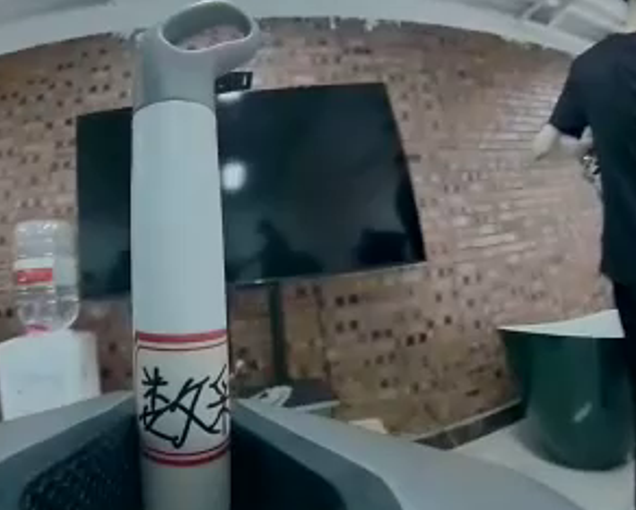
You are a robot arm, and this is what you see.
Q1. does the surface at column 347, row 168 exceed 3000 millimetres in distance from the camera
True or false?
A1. false

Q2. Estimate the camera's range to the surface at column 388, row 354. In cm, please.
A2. about 175.1 centimetres

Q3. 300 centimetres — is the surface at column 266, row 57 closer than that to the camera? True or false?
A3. true

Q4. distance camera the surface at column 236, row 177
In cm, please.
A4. about 114.5 centimetres

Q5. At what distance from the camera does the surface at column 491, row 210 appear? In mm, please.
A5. about 2033 millimetres

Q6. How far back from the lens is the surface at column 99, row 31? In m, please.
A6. about 1.370 metres

